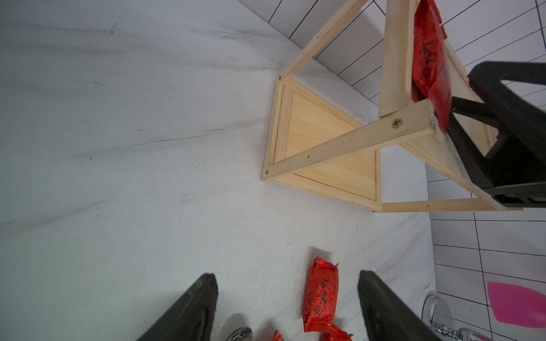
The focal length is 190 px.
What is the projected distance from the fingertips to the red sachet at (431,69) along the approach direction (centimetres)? Approx. 8.5 cm.
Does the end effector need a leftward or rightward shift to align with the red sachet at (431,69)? Hmm, right.
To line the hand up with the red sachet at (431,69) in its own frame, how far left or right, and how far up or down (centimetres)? The gripper should go 10.2 cm to the right and 8.7 cm up.
